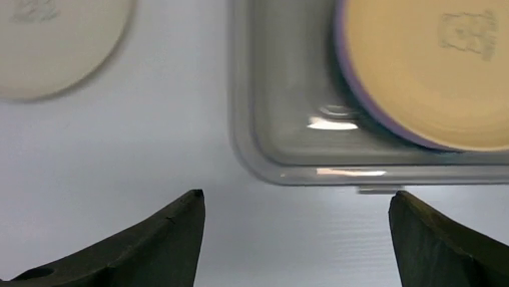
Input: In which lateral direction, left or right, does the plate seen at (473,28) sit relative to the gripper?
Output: Right
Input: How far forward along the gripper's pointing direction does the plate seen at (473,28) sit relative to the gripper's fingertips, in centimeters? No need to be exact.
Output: Roughly 20cm
